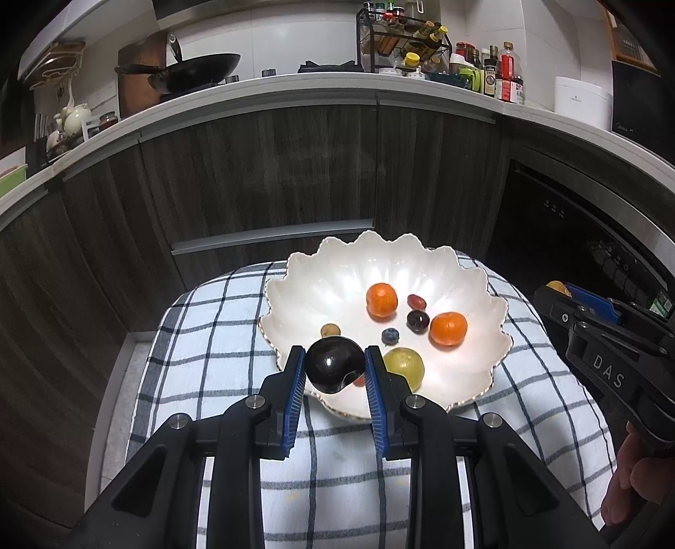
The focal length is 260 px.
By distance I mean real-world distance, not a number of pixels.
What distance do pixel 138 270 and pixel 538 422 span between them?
0.99 metres

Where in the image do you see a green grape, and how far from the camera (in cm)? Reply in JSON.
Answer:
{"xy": [404, 366], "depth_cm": 23.1}

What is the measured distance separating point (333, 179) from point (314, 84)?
24.1cm

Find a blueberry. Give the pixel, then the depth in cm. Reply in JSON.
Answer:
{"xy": [390, 336], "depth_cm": 29.5}

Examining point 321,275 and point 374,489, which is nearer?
point 374,489

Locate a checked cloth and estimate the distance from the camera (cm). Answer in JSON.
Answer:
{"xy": [211, 321], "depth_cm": 33.5}

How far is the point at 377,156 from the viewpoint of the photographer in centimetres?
56.9

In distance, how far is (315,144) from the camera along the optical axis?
532 millimetres

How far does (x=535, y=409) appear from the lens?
0.21 m

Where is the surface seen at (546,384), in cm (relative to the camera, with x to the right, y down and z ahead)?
(26.5, 12.1, 22.6)

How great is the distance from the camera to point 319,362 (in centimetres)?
11.1

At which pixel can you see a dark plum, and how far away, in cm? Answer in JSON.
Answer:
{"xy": [333, 363], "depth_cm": 11.0}

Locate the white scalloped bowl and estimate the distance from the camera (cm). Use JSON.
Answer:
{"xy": [325, 258], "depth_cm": 36.6}

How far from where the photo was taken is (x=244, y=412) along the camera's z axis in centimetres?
6.8

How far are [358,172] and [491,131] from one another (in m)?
0.42

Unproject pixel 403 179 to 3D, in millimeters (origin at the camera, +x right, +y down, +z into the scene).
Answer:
(180, -281, 615)

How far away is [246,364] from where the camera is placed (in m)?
0.29

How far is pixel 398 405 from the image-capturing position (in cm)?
7.5

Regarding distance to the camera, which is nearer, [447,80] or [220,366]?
[220,366]

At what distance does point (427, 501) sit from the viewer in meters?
0.04

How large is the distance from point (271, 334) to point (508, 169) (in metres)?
0.75
